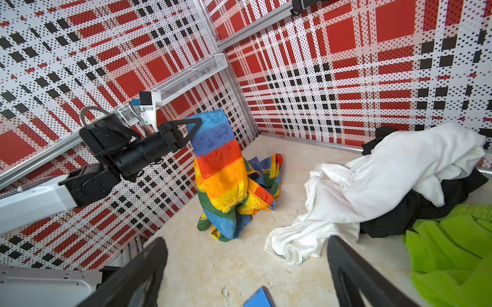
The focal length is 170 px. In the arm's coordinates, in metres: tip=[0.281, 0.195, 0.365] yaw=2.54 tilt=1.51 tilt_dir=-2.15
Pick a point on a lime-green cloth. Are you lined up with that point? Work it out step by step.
Lime-green cloth: pixel (448, 245)
Where the gripper would land if it went straight down: below the picture
Gap right in the picture: about 0.235 m
Gap up in the picture: about 0.104 m
Picture right, in the arm's axes = (cos(yaw), sin(yaw)) = (cos(2.54), sin(2.54)) = (-0.824, 0.566)
Picture up, in the arm's axes = (-sin(yaw), cos(yaw)) = (-0.566, -0.824)
Move = gap right * picture right + gap up * picture up = 0.235 * (-0.824, 0.566) + 0.104 * (-0.566, -0.824) = (-0.253, 0.047) m
New position = tip + move = (0.281, 0.195) + (-0.253, 0.047) = (0.028, 0.242) m
Distance to move = sqrt((-0.253)^2 + 0.047^2) = 0.257 m
Lined up (within 0.02 m)? 0.257 >= 0.02, so no
